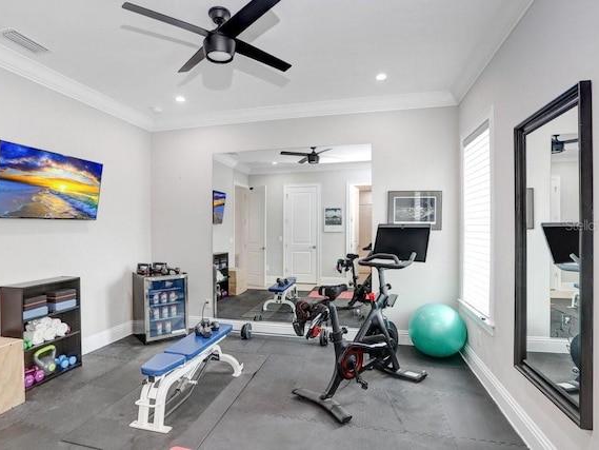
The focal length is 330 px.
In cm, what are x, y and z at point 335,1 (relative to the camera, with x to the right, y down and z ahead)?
(26, -163, 244)

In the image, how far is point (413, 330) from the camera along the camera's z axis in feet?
12.5

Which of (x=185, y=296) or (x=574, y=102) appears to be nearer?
(x=574, y=102)

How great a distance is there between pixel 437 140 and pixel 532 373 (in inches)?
109

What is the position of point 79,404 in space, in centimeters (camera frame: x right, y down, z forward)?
(-190, 154, 282)

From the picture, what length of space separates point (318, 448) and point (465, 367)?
6.89 ft

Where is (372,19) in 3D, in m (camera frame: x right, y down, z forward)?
(0.57, -1.63, 2.67)

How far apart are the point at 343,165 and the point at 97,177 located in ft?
10.7

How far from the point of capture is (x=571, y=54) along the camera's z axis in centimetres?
187

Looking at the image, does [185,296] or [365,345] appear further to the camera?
[185,296]

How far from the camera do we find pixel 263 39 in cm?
292

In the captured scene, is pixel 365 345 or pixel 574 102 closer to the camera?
pixel 574 102

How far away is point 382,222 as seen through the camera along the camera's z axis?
428 cm

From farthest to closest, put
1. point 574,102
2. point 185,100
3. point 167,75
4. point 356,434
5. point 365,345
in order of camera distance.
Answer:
point 185,100 → point 167,75 → point 365,345 → point 356,434 → point 574,102

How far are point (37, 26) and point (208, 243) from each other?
3.01 m

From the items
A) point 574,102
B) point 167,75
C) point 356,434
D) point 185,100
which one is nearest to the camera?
point 574,102

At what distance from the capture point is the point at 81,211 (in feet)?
12.5

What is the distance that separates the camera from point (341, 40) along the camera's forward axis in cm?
297

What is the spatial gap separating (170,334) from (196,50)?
3.48 meters

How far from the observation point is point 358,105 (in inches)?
171

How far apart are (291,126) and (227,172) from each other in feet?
3.88

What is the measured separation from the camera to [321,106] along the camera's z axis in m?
4.45

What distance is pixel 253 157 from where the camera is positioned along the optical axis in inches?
192
